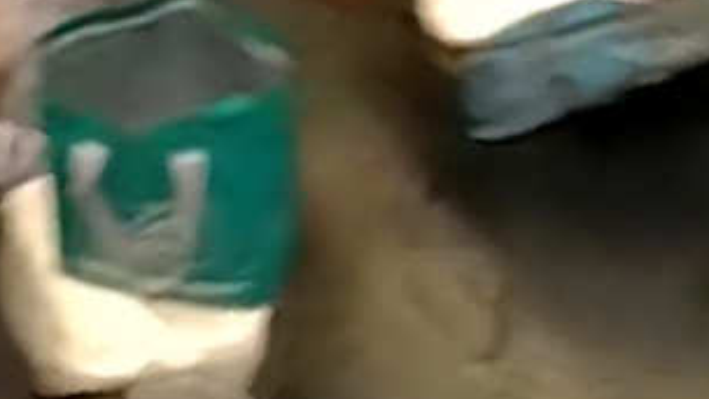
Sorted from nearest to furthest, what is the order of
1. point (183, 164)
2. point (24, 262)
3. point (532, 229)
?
point (183, 164), point (24, 262), point (532, 229)

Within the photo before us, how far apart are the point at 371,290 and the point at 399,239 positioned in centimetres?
7.8

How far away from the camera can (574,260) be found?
7.034 ft

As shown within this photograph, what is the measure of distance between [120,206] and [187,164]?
0.245 feet

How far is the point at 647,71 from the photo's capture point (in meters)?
1.66

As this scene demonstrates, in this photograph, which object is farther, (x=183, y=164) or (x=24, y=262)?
(x=24, y=262)

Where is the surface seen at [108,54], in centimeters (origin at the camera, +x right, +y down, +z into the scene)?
(-23.6, -13.8, 164.9)

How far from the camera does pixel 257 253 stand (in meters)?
1.66

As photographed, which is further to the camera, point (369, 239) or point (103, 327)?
point (369, 239)

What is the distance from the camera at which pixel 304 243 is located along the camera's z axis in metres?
2.25

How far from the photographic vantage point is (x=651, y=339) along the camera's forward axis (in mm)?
2061

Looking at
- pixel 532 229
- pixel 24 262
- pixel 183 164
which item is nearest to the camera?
pixel 183 164

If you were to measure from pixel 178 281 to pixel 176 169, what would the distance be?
121 mm

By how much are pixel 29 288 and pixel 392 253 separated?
0.59 metres

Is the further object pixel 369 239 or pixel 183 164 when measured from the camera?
pixel 369 239

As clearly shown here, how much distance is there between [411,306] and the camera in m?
2.10

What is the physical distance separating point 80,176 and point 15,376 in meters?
0.26

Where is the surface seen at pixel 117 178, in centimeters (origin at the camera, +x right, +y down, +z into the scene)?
(-21.6, -1.9, 157.2)

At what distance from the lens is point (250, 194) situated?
1617 mm

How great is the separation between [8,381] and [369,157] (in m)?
0.69

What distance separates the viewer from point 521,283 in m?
2.11

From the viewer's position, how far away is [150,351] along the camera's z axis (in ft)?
5.51

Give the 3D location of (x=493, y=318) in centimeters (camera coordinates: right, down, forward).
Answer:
(16.8, 14.4, 207.6)
